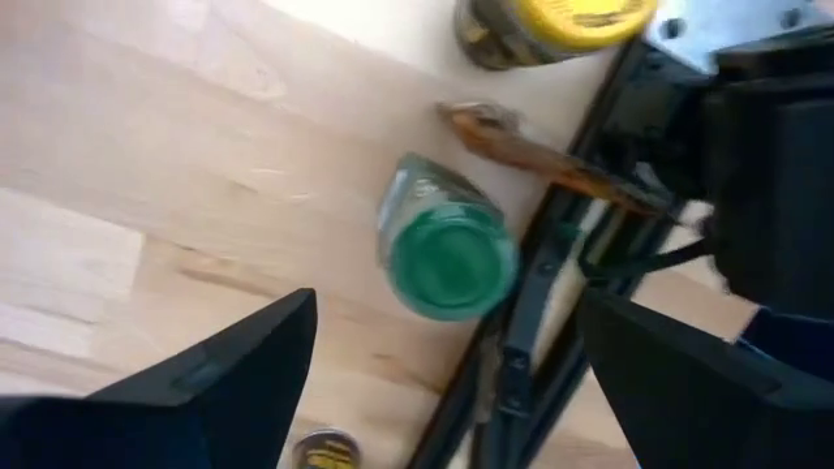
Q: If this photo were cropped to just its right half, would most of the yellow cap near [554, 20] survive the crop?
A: yes
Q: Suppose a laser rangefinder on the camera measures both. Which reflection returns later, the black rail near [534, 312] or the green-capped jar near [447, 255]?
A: the black rail
